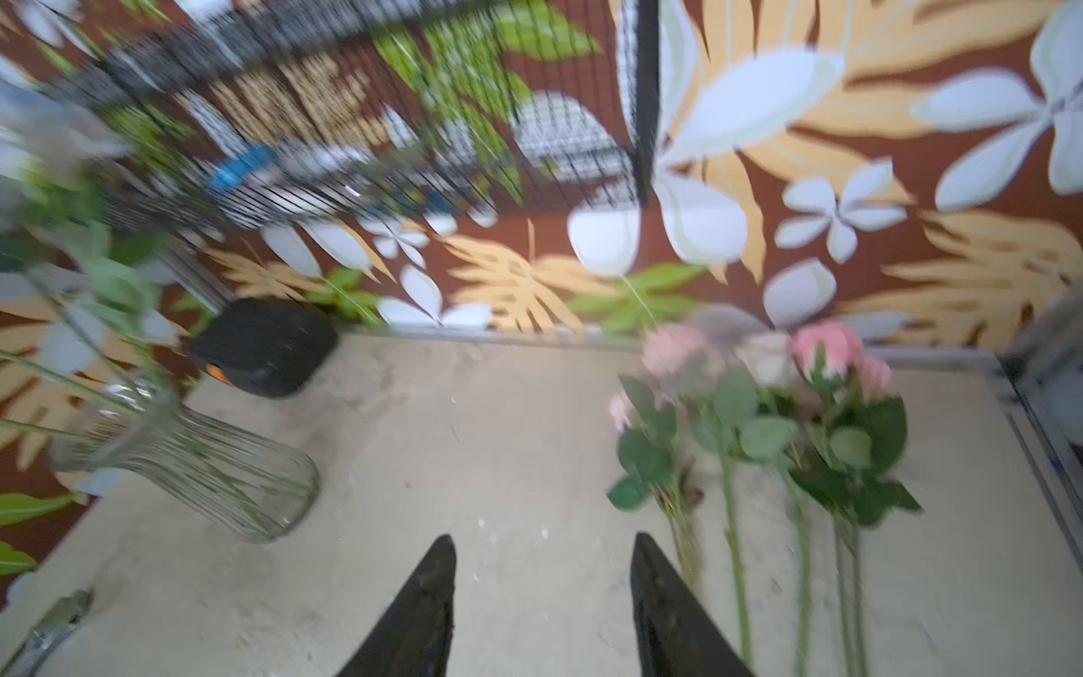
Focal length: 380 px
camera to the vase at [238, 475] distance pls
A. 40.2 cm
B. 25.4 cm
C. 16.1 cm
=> A.
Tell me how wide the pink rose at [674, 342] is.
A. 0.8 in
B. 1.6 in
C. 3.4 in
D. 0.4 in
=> B.
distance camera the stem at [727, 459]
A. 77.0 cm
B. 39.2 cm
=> B.
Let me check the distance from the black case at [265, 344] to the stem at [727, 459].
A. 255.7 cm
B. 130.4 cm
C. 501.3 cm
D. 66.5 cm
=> D.
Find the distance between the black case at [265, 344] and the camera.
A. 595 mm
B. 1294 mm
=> A.
